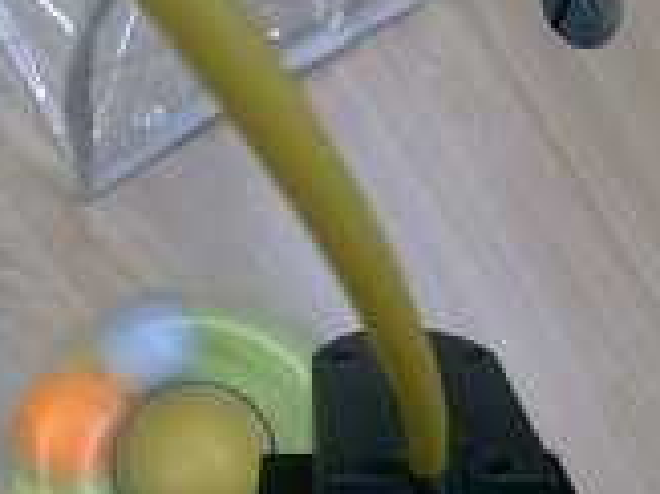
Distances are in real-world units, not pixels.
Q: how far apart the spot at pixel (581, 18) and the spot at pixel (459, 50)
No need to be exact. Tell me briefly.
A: About 8cm apart.
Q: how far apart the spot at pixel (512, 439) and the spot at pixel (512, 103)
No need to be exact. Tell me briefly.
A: About 39cm apart.
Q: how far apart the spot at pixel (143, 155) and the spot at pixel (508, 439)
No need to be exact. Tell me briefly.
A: About 32cm apart.
